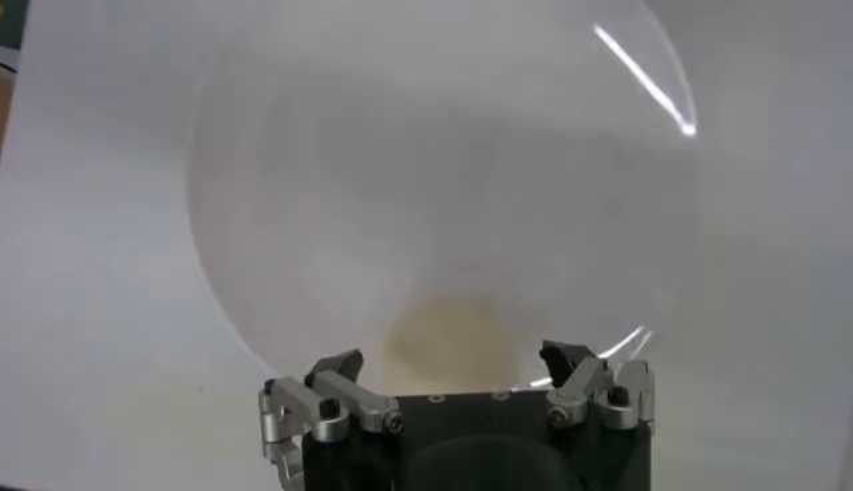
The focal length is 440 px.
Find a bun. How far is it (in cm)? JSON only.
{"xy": [455, 336], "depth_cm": 28.9}
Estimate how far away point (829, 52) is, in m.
0.308
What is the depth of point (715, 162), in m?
0.302
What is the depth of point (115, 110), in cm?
26.9
